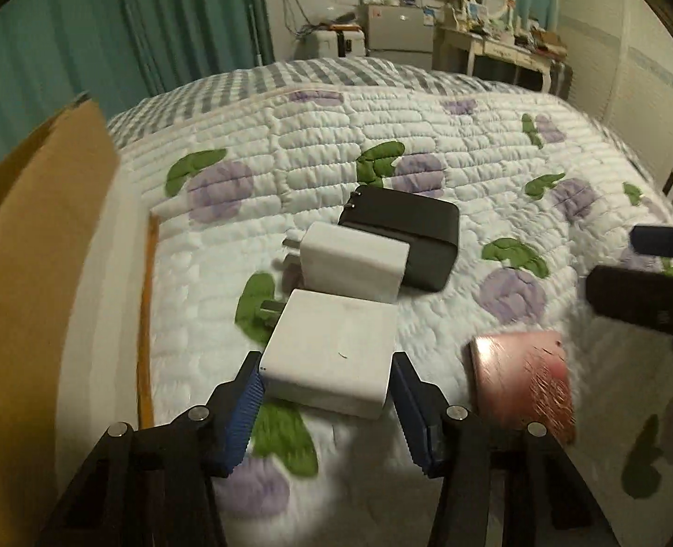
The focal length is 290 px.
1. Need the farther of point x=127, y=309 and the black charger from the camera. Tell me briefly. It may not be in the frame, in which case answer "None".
Farther: the black charger
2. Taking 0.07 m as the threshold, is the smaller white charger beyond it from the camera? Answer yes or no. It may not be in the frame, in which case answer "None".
Yes
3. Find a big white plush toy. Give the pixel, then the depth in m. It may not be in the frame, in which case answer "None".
None
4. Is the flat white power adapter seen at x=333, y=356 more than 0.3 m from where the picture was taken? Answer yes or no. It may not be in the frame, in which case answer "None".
No
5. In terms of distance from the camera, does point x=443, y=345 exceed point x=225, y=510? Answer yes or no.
Yes
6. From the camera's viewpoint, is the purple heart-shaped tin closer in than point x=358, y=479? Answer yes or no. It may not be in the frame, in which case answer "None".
None
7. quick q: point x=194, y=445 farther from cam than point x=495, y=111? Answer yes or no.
No
